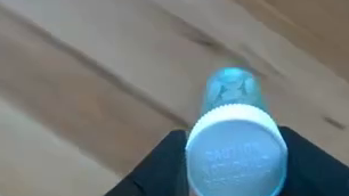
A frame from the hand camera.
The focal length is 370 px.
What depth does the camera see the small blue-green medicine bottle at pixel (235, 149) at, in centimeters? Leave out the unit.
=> 8.8
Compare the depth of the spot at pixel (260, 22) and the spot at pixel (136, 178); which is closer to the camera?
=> spot at pixel (136, 178)
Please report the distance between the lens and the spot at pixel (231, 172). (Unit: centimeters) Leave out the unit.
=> 8.9
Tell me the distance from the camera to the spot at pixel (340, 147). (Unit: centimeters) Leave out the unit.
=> 15.9
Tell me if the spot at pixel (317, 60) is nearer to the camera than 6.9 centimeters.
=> no
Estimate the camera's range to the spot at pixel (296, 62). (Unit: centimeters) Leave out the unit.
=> 15.0
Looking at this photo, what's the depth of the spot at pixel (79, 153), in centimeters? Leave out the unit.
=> 18.6
